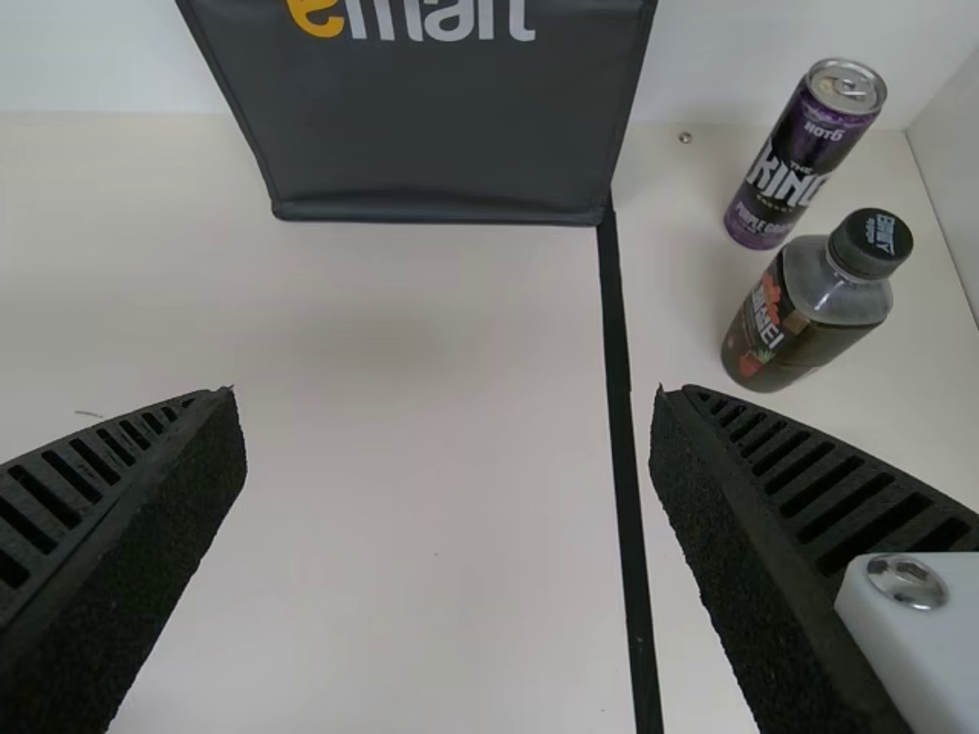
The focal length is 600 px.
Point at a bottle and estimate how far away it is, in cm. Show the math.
Position in the image: (820, 297)
Edge pixels: (782, 251), (851, 345)
Size in the image = √((851 − 782)² + (345 − 251)²) = 117 px
Actual size ≈ 7.5 cm
Depth = focal length × actual size / size in the image = 600 × 7.5 / 117 = 38.5 cm
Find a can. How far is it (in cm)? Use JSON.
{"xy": [837, 100], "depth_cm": 40.3}
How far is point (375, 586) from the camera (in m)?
0.406
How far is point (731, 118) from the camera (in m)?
0.591
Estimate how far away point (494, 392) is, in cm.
46.8
